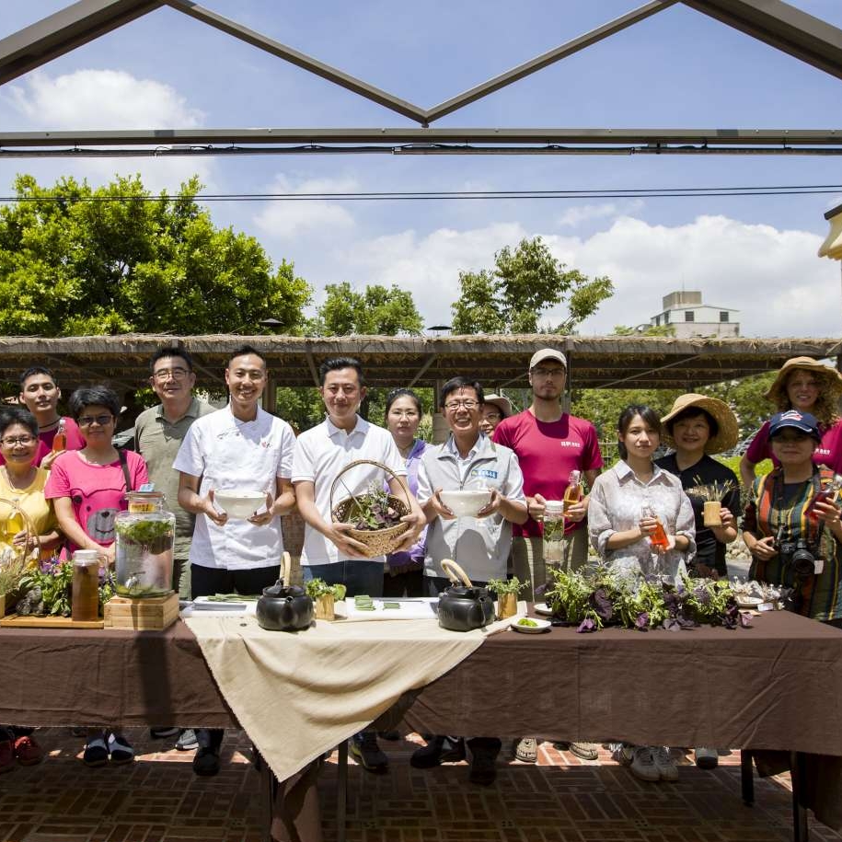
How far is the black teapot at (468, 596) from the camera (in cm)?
281.6
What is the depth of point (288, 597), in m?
2.797
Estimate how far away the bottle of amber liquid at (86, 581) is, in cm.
289.1
